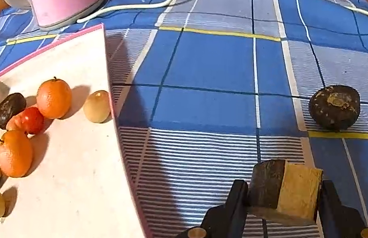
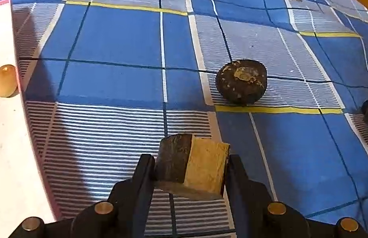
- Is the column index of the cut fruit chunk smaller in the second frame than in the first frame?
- Yes.
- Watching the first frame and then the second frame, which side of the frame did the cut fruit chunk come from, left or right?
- Right.
